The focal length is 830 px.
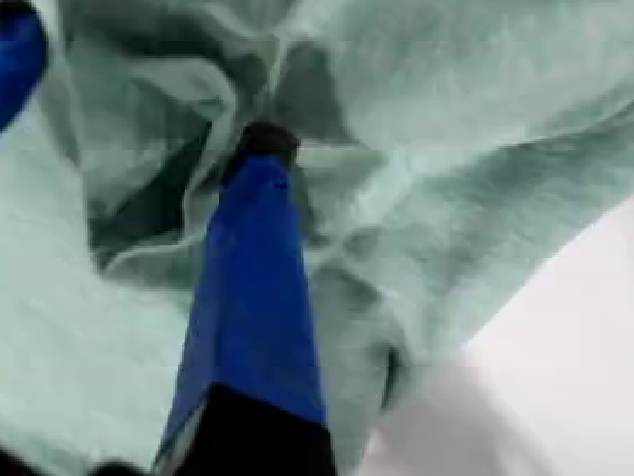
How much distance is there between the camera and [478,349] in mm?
199

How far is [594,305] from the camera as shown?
18.7 cm

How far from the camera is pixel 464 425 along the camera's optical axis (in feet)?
0.69

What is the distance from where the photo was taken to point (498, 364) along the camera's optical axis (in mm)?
200

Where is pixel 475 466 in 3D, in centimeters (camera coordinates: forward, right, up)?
(21.5, 3.8, -5.6)

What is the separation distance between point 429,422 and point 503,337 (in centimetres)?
3.2

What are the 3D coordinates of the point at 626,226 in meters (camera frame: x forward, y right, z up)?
(0.177, 0.062, 0.002)

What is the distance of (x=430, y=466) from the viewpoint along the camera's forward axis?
220 mm

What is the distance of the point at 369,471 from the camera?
0.743ft

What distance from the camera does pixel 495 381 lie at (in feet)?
0.66

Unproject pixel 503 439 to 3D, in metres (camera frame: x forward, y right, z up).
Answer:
(0.209, 0.044, -0.048)

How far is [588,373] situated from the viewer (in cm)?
19.5

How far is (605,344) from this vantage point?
7.49 inches
